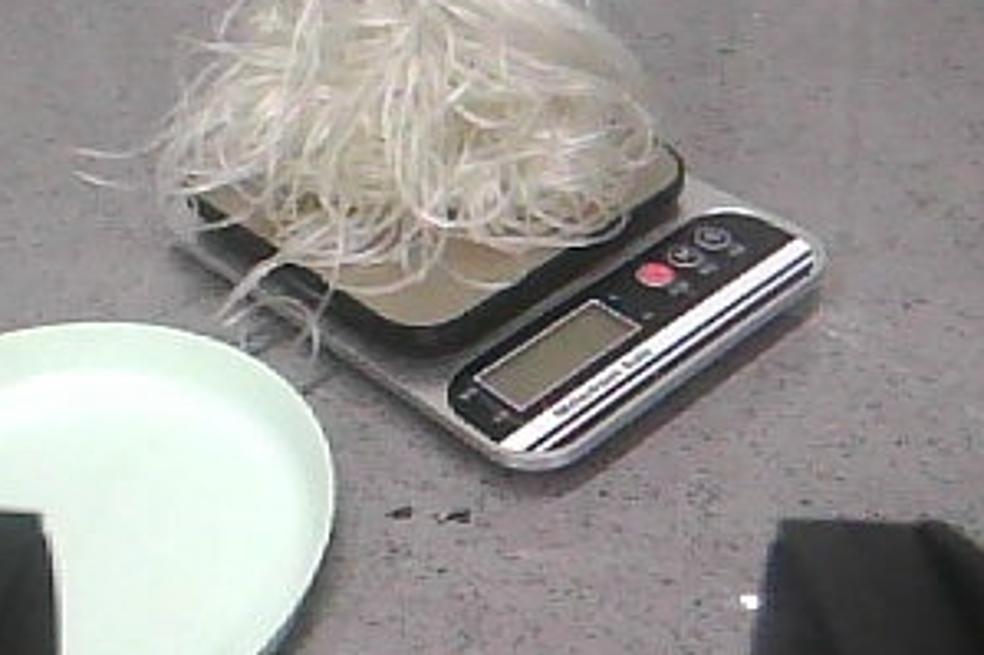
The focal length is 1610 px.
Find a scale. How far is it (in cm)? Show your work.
Pixel: (538, 353)
Edges: (381, 381), (814, 244)
Span in pixels = √((814 - 381)² + (381 - 244)²) = 454 px
Physical span ≈ 15.3 cm
Distance from the camera = focal length × physical span / span in pixels = 1610 × 15.3 / 454 = 54.3 cm
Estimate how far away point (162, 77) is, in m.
0.722
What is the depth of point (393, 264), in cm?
52.3
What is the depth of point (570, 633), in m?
0.436
